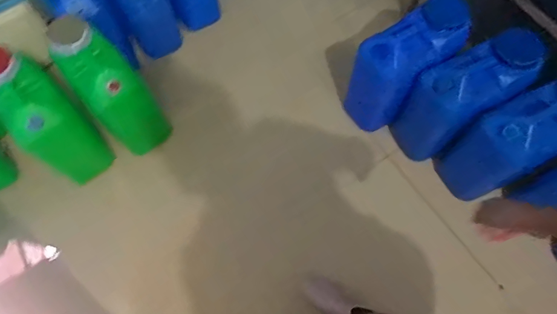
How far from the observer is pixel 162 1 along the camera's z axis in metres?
1.404

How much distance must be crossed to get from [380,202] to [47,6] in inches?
50.89

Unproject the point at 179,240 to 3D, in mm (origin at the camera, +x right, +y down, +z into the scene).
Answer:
(-396, 334, 1558)

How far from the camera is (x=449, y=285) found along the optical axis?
4.226 feet

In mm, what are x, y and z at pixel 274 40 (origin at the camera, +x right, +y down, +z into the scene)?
(-17, -460, 1548)

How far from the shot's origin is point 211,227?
1604mm

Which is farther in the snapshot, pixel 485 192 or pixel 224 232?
pixel 224 232

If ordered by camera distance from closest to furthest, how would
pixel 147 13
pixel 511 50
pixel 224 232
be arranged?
pixel 511 50, pixel 147 13, pixel 224 232

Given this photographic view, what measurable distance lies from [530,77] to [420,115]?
0.286 meters

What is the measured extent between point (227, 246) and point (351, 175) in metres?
0.582

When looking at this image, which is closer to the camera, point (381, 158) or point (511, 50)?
point (511, 50)

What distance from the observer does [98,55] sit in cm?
108.5

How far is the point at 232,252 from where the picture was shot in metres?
1.600

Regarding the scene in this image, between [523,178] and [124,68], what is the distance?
1202 mm

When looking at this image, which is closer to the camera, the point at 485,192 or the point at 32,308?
the point at 485,192

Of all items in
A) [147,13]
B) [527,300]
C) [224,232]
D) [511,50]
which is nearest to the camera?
[511,50]

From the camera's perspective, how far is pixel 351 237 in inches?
61.26

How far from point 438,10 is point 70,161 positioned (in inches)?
48.22

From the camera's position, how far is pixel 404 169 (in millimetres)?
1350

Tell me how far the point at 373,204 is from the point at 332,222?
236 millimetres

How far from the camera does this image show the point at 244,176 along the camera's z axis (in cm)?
162.5

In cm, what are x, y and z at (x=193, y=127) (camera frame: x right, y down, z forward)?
(-34.6, -11.8, 158.1)

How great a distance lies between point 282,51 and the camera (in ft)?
5.104
